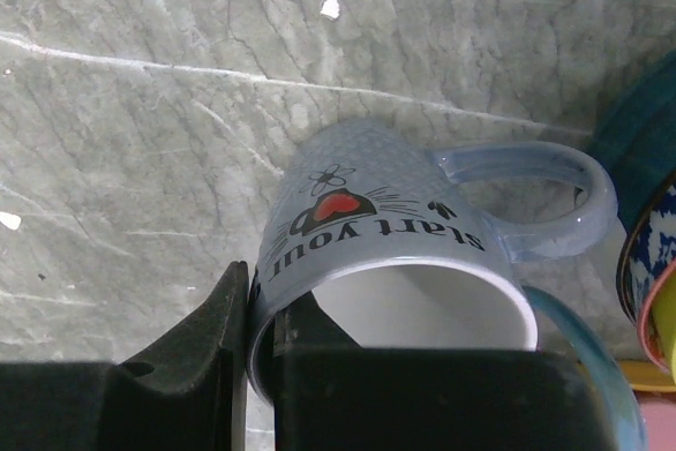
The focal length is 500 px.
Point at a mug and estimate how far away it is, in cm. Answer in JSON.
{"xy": [380, 243], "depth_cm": 10.3}
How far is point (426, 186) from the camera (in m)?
0.125
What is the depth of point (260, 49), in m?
0.173
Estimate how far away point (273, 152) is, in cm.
19.8
